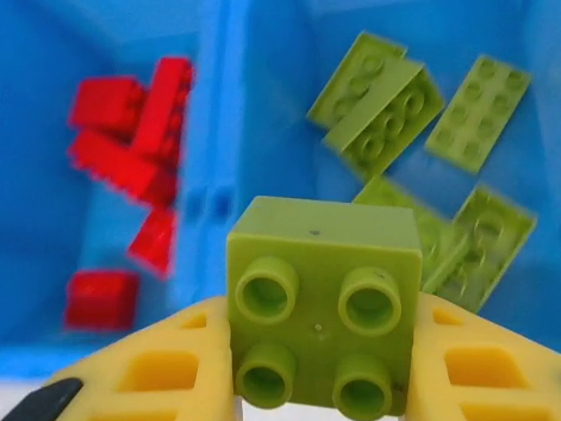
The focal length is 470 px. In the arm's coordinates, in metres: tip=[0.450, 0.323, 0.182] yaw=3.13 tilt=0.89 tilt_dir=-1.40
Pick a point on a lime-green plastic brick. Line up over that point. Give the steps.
Lime-green plastic brick: at (324, 279)
Going straight down, the gripper lands at: (319, 326)
Error right in the picture ≈ 0.006 m
Error up in the picture ≈ 0.006 m
Picture right, in the arm's axes = (cos(yaw), sin(yaw)) = (cos(3.13), sin(3.13)) = (-1.000, 0.012)
Picture up, in the arm's axes = (-sin(yaw), cos(yaw)) = (-0.012, -1.000)
Move = error right × picture right + error up × picture up = 0.006 × (-1.000, 0.012) + 0.006 × (-0.012, -1.000) = (-0.006, -0.006) m
Target = tip + move = (0.450, 0.323) + (-0.006, -0.006) = (0.444, 0.317) m
Distance to move = √((-0.006)² + (-0.006)²) = 0.008 m
Lined up already (within 0.02 m)? 0.008 < 0.02, so yes
